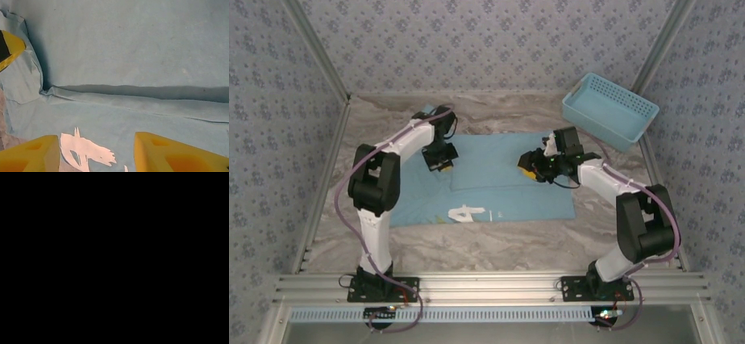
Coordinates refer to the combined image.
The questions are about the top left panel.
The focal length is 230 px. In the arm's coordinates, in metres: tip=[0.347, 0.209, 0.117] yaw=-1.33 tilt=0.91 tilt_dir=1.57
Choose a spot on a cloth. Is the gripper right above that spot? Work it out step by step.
Cloth: at (139, 7)
Spot straight below the gripper: (208, 86)
Error right in the image ≈ -0.060 m
Error up in the image ≈ 0.052 m
Image right, in the arm's axes = (cos(yaw), sin(yaw)) = (cos(-1.33), sin(-1.33)) = (0.238, -0.971)
Image up, in the arm's axes = (-sin(yaw), cos(yaw)) = (0.971, 0.238)
Move = error right × image right + error up × image up = -0.060 × (0.238, -0.971) + 0.052 × (0.971, 0.238) = (0.036, 0.071) m
Goal = tip + move = (0.347, 0.209) + (0.036, 0.071) = (0.383, 0.280) m
Distance to move = √(0.036² + 0.071²) = 0.080 m
Lined up (within 0.02 m)? 0.080 ≥ 0.02, so no
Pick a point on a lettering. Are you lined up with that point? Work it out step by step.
Lettering: at (84, 151)
Spot straight below the gripper: (208, 86)
Error right in the image ≈ -0.149 m
Error up in the image ≈ -0.136 m
Image right, in the arm's axes = (cos(yaw), sin(yaw)) = (cos(-1.33), sin(-1.33)) = (0.238, -0.971)
Image up, in the arm's axes = (-sin(yaw), cos(yaw)) = (0.971, 0.238)
Move = error right × image right + error up × image up = -0.149 × (0.238, -0.971) + (-0.136) × (0.971, 0.238) = (-0.168, 0.112) m
Goal = tip + move = (0.347, 0.209) + (-0.168, 0.112) = (0.179, 0.321) m
Distance to move = √((-0.168)² + 0.112²) = 0.202 m
Lined up (within 0.02 m)? 0.202 ≥ 0.02, so no
